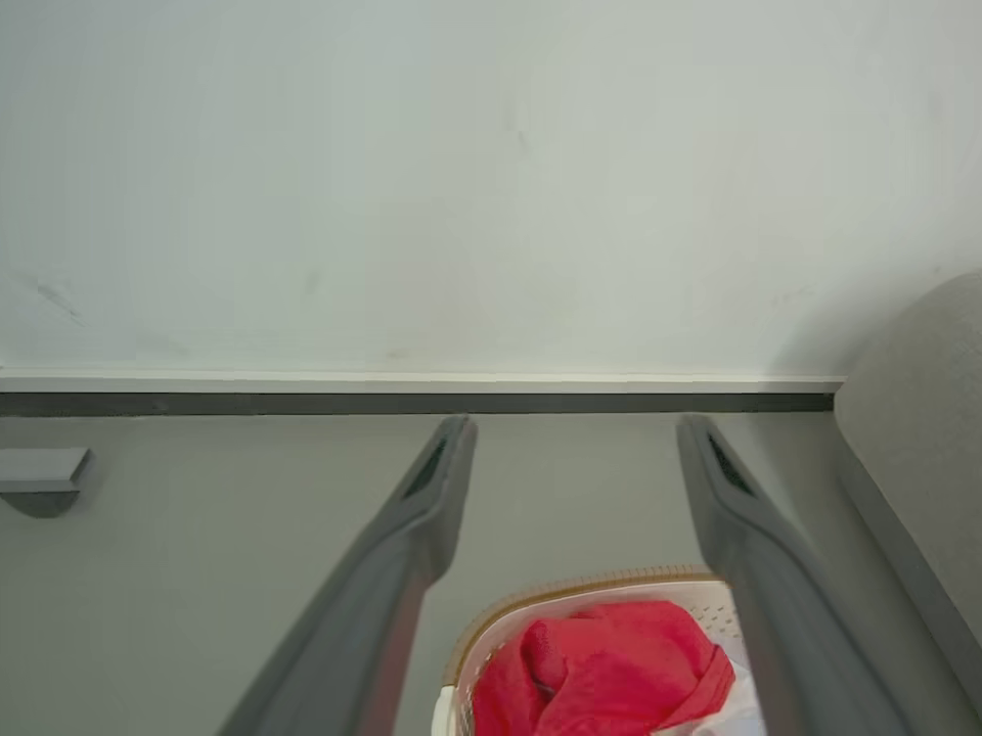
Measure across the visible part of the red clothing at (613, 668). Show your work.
Physical size ≈ 18.9 cm
Endpoints: (485, 668), (731, 668)
Size in pixels = 731 - 485 = 246 px
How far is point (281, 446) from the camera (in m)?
0.61
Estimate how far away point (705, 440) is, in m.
0.09
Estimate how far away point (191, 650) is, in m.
0.44
